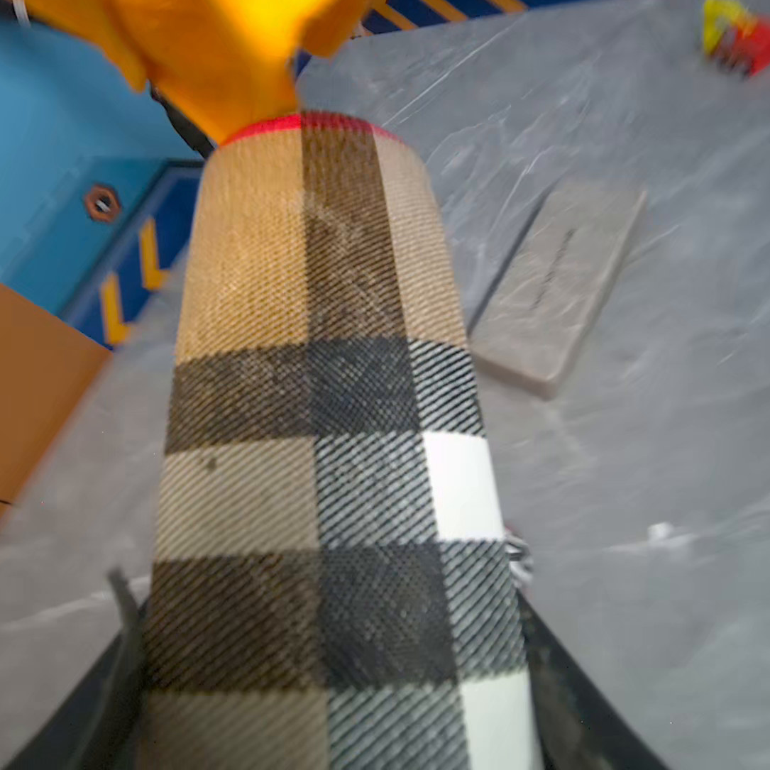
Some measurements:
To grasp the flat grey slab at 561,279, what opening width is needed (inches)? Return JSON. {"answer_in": 3.1}
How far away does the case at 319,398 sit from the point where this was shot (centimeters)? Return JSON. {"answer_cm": 7.2}
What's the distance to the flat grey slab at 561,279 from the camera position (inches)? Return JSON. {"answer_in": 14.4}
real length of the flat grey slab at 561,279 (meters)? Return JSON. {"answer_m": 0.184}
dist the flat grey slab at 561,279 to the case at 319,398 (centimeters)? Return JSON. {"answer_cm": 34.5}
